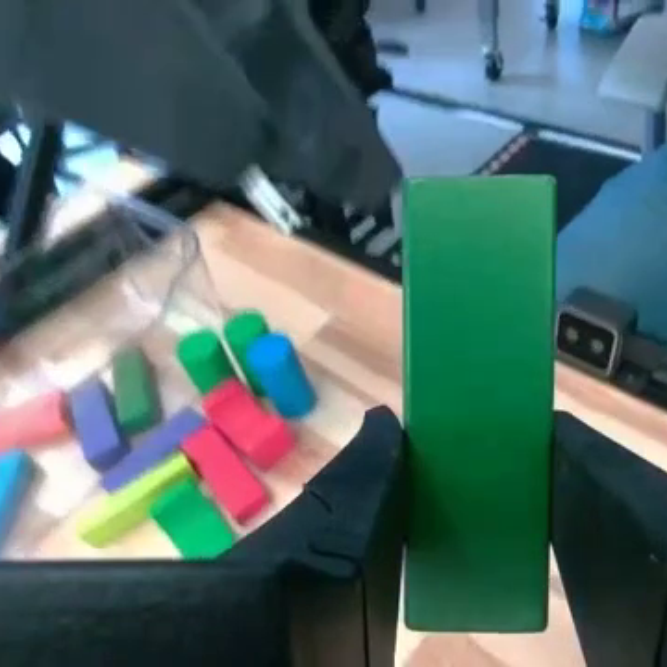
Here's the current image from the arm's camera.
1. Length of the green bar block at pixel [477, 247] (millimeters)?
approx. 75 millimeters
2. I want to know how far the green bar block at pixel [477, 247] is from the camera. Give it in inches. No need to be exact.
approx. 4 inches
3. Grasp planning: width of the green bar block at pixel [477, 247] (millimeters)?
approx. 24 millimeters
